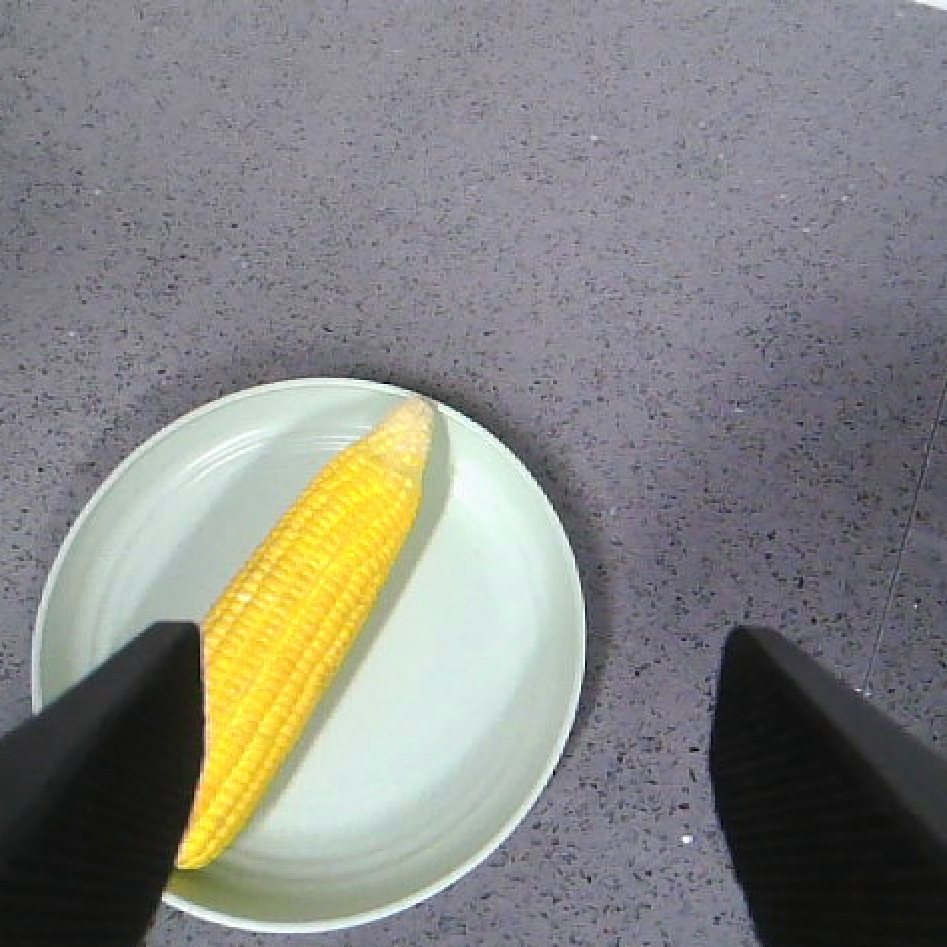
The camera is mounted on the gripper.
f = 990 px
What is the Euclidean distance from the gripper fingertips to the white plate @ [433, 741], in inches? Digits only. 9
